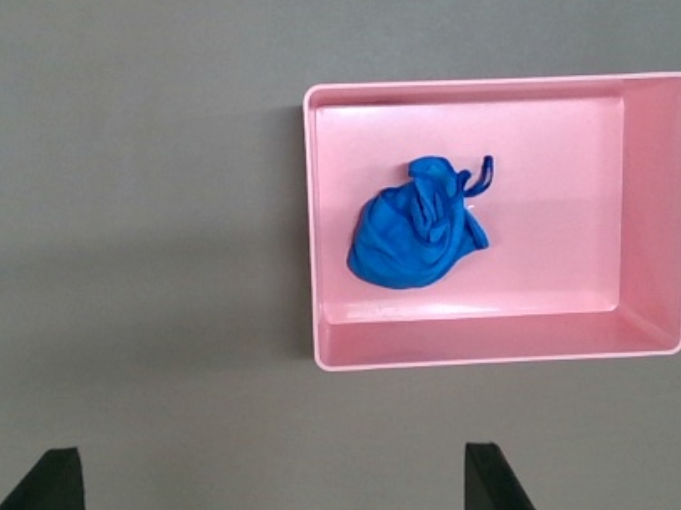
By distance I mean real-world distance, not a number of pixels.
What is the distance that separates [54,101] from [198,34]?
0.498 feet

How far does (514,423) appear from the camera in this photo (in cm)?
68.6

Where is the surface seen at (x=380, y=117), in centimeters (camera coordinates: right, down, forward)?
(3.8, -13.2, 61.6)

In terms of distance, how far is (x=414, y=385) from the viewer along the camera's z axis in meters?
0.672

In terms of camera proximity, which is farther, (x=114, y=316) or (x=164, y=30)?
(x=114, y=316)

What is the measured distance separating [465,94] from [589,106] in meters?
0.122

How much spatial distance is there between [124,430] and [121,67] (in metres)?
0.366

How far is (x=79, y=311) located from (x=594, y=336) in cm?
49.8

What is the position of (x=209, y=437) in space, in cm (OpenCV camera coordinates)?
(-13.5, 18.8, 67.3)

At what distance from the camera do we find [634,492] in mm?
707

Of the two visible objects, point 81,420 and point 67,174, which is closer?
point 67,174

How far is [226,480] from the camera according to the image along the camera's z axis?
684 millimetres

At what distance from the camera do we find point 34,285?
24.90 inches

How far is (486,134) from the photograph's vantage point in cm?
62.4

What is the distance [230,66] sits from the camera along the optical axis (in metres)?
0.600

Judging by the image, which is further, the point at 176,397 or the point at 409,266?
the point at 176,397

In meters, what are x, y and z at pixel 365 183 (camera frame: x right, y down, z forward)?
(0.024, -0.070, 0.627)

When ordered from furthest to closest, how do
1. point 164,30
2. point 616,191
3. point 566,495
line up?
point 566,495 > point 616,191 > point 164,30

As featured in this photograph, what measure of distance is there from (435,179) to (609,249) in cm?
20.0

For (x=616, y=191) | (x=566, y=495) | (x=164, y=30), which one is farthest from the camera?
(x=566, y=495)

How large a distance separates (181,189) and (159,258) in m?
0.072

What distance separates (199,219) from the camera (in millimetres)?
628

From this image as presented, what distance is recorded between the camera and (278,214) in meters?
0.631
